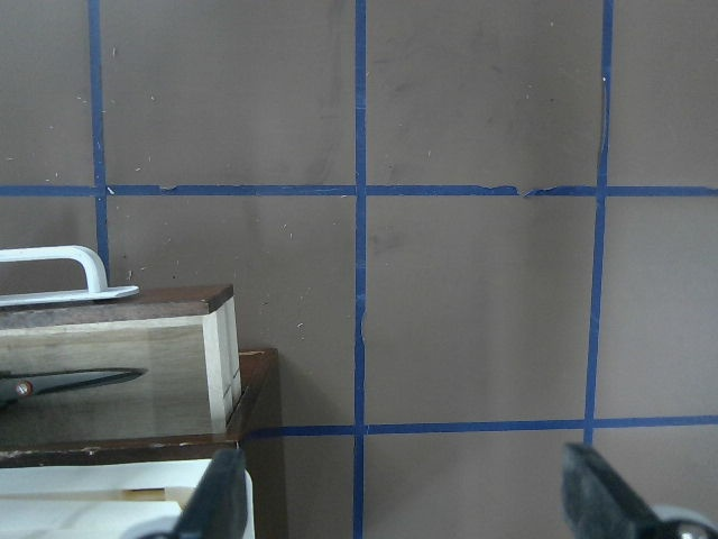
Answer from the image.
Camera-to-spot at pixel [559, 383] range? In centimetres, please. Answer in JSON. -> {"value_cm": 53.2}
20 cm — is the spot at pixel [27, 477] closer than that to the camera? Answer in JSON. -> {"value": false}
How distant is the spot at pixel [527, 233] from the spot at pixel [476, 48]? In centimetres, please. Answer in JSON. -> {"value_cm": 18.3}
